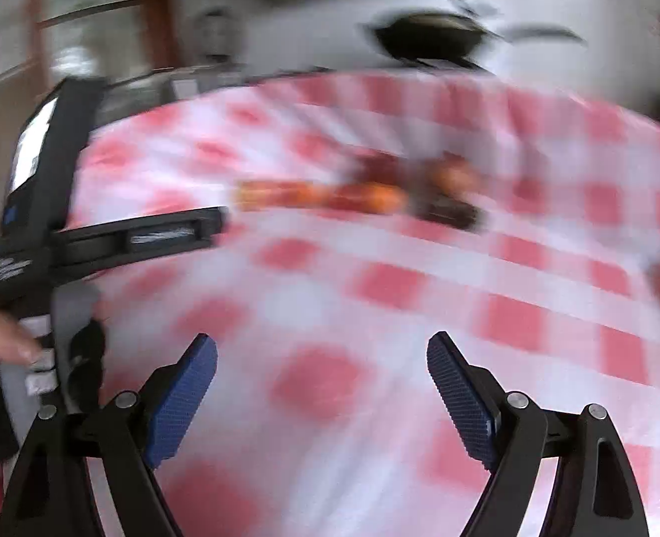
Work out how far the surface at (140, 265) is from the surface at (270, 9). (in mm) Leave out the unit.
1142
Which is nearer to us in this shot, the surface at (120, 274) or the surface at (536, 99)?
surface at (536, 99)
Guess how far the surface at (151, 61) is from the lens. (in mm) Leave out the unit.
1173
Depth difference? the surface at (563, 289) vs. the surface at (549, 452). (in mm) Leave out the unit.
179
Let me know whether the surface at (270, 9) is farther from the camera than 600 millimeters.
Yes
